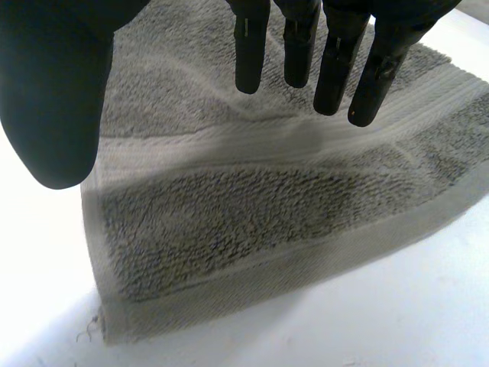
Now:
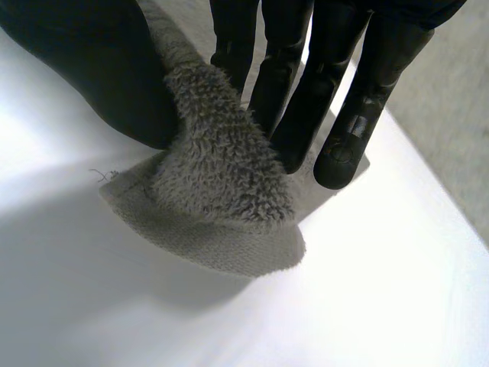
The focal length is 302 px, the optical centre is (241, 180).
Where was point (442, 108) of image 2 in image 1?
out of view
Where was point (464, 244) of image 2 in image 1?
out of view
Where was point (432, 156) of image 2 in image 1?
out of view
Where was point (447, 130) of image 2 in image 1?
out of view
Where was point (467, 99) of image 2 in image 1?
out of view
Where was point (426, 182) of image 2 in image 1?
out of view
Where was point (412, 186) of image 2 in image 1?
out of view
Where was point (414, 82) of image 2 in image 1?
out of view
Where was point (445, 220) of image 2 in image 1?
out of view
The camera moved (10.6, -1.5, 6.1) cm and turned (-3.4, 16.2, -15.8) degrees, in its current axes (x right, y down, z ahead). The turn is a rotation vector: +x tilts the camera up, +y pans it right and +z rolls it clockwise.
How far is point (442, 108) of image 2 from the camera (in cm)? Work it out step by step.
Same point in image 1: out of view, so can't triangulate
Depth ≈ 54.7 cm
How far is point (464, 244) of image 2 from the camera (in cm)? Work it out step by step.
Same point in image 1: out of view, so can't triangulate
Depth ≈ 49.8 cm
